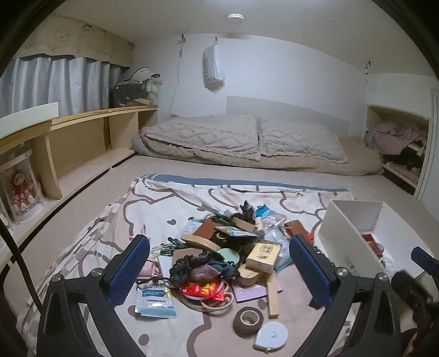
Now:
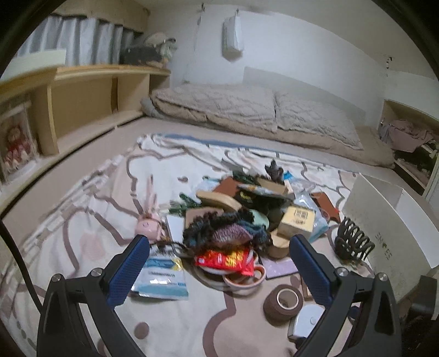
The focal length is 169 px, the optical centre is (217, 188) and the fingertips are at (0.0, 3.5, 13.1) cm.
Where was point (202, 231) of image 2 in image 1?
[183, 270]
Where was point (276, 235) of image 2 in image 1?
[245, 268]
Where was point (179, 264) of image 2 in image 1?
[168, 293]
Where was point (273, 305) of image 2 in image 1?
[237, 322]
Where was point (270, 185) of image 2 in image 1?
[243, 224]
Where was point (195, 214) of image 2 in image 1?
[179, 255]
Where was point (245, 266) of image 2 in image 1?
[216, 294]
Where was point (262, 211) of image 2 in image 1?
[234, 248]
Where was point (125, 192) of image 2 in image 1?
[125, 237]
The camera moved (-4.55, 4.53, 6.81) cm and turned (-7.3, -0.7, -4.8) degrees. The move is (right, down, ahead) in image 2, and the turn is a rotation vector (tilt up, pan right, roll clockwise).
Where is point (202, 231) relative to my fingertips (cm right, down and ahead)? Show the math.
Same point in image 1: (183, 270)
Lens distortion: too large to triangulate
Estimated depth ≈ 20.5 cm
Right of the camera ≈ -1.9 cm
Down from the camera ≈ 5.5 cm
From the fingertips = (right, down, depth) - fingertips = (-1.9, 5.5, 20.5) - (0.0, 3.5, 13.1) = (-1.9, 2.0, 7.4) cm
Would closing now pinch that exact spot? no
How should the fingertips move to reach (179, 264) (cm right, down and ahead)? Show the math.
Same point in image 1: (168, 293)
Lens distortion: too large to triangulate
Estimated depth ≈ 19.2 cm
Right of the camera ≈ -4.8 cm
Down from the camera ≈ 9.5 cm
From the fingertips = (right, down, depth) - fingertips = (-4.8, 9.5, 19.2) - (0.0, 3.5, 13.1) = (-4.8, 6.0, 6.1) cm
Would closing now pinch that exact spot? no
